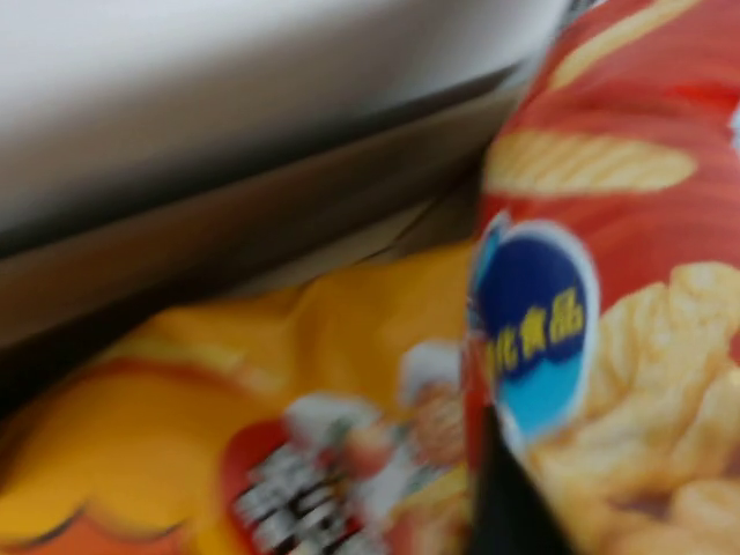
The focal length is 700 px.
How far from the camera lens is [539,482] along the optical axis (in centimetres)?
8.6

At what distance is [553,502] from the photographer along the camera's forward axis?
8.2cm

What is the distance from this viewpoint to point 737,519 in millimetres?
74

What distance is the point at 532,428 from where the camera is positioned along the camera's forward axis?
3.62 inches

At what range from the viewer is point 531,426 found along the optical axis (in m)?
0.092
